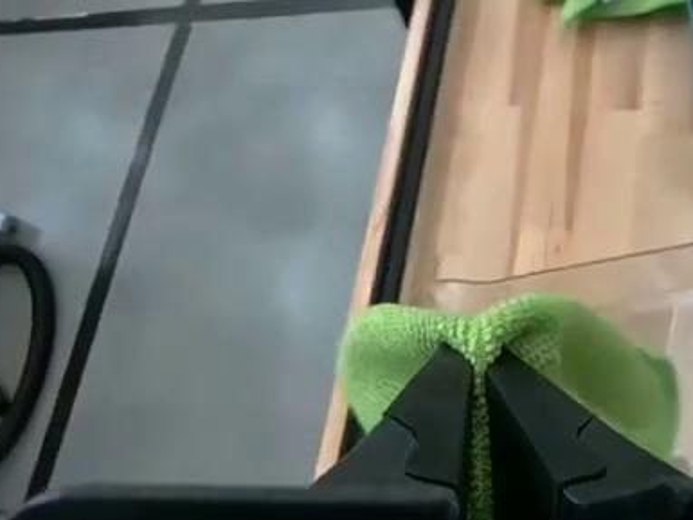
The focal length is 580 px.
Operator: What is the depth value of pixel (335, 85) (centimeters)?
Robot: It's 172.3 centimeters away.
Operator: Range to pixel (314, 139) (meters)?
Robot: Estimated at 1.699 meters.
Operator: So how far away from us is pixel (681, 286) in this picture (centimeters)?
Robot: 41.6 centimeters.
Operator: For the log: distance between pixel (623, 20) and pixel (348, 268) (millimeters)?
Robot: Looks like 1087 millimeters.
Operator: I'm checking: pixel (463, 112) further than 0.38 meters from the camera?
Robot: Yes
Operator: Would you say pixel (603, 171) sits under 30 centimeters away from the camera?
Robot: No
